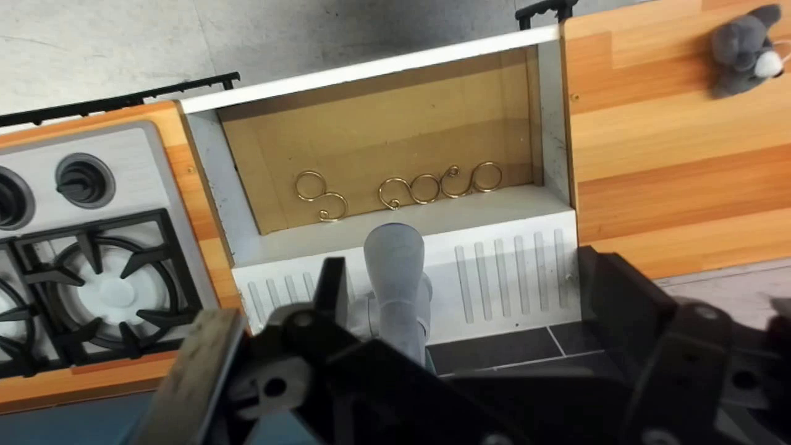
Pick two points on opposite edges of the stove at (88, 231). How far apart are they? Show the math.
Physical size ≈ 23.0 cm
Edges: (70, 136), (112, 359)
Apparent size = √((112 − 70)² + (359 − 136)²) = 227 px
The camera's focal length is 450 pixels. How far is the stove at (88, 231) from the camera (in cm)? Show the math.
Distance = focal length × physical size ÷ apparent size = 450 × 23.0 ÷ 227 = 45.6 cm
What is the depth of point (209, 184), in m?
0.467
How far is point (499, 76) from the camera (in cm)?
45.5
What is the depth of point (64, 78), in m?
1.014
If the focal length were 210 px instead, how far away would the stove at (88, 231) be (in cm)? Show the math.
Distance = focal length × physical size ÷ apparent size = 210 × 23.0 ÷ 227 = 21.3 cm
